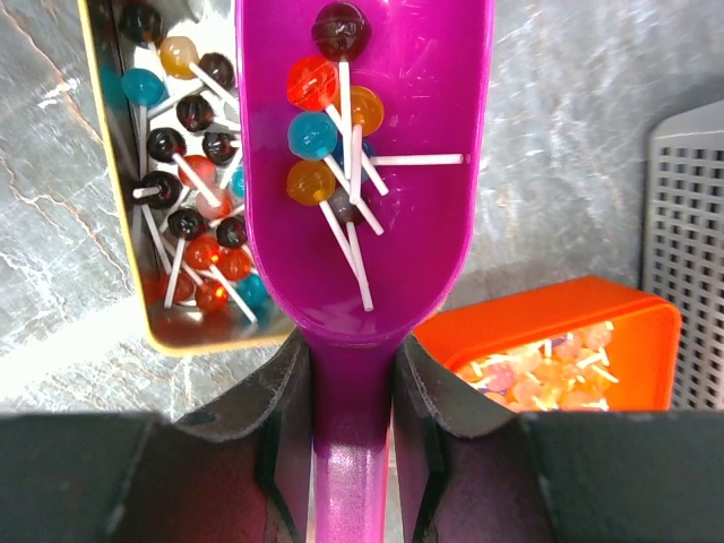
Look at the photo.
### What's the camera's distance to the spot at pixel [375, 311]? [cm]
11.9

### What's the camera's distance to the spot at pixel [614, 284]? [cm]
31.1

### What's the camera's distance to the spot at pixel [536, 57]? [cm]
26.8

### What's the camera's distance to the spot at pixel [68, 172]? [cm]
19.9

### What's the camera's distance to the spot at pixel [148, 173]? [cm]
18.8

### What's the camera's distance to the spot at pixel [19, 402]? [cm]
21.7

